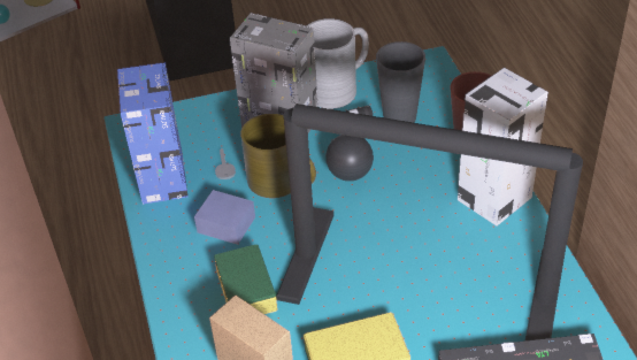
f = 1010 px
Length of the straight line joining the surface at (536,119) and the cup at (400,83)? Answer in m. Just the number.

0.23

Camera distance of the mug at (267,162)? Answer in m. Just the number.

1.36

Estimate depth: the box at (152,132). Answer in m. Just the number.

1.32

Is the cup at (400,83) more than 0.64 m from where the picture was taken?

yep

Find the distance between the box at (152,132) and the mug at (267,162). Answer in m. Just the number.

0.16

Hey, which is nearer the camera, the surface at (69,332) or the surface at (206,91)?

surface at (69,332)

